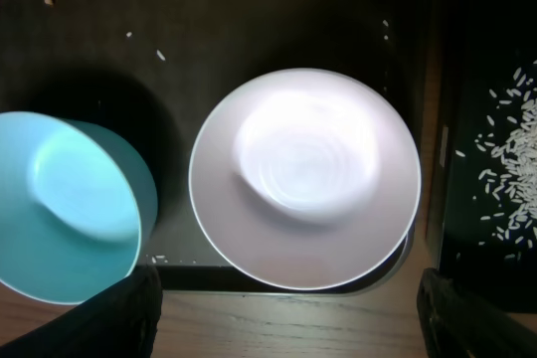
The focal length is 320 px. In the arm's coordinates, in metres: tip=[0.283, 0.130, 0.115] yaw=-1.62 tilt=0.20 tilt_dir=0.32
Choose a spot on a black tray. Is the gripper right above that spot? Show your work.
Black tray: at (62, 64)
Where the gripper would land: (300, 186)
Error right in the picture ≈ -0.155 m
Error up in the picture ≈ 0.076 m
Picture right, in the arm's axes = (cos(yaw), sin(yaw)) = (cos(-1.62), sin(-1.62)) = (-0.049, -0.999)
Picture up, in the arm's axes = (-sin(yaw), cos(yaw)) = (0.999, -0.049)
Move = error right * picture right + error up * picture up = -0.155 * (-0.049, -0.999) + 0.076 * (0.999, -0.049) = (0.084, 0.151) m
Goal = tip + move = (0.283, 0.130) + (0.084, 0.151) = (0.367, 0.281) m
Length of the move = sqrt(0.084^2 + 0.151^2) = 0.173 m
Lined up (within 0.02 m)? 0.173 >= 0.02, so no
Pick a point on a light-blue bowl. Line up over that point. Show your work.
Light-blue bowl: at (64, 202)
Where the gripper would land: (300, 186)
Error right in the picture ≈ -0.171 m
Error up in the picture ≈ -0.018 m
Picture right, in the arm's axes = (cos(yaw), sin(yaw)) = (cos(-1.62), sin(-1.62)) = (-0.049, -0.999)
Picture up, in the arm's axes = (-sin(yaw), cos(yaw)) = (0.999, -0.049)
Move = error right * picture right + error up * picture up = -0.171 * (-0.049, -0.999) + (-0.018) * (0.999, -0.049) = (-0.010, 0.172) m
Goal = tip + move = (0.283, 0.130) + (-0.010, 0.172) = (0.273, 0.302) m
Length of the move = sqrt((-0.010)^2 + 0.172^2) = 0.172 m
Lined up before the move (within 0.02 m)? 0.172 >= 0.02, so no
